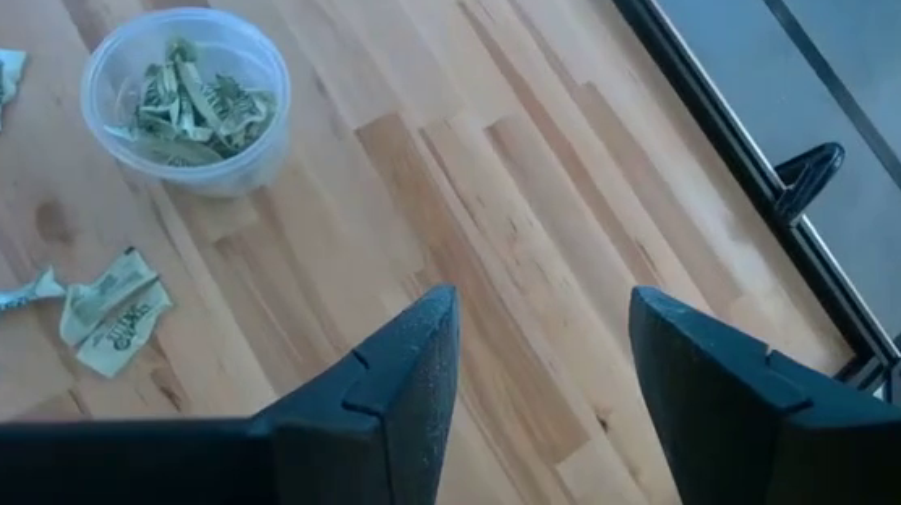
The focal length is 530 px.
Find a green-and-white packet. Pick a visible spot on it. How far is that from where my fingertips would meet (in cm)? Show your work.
Where the fingertips would meet: pixel (553, 304), depth ≈ 10.9 cm
Green-and-white packet: pixel (115, 340), depth ≈ 32.3 cm
Ahead = object depth - fingertip depth = 32.3 - 10.9 = 21.4 cm
Right of the fingertips ≈ -25.1 cm
Down from the fingertips ≈ 6.0 cm
Distance = sqrt(ahead^2 + right^2 + down^2) = sqrt(21.4^2 + (-25.1)^2 + 6.0^2) = 33.5 cm
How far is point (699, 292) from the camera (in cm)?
43.9
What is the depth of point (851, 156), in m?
1.690
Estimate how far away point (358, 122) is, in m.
0.405
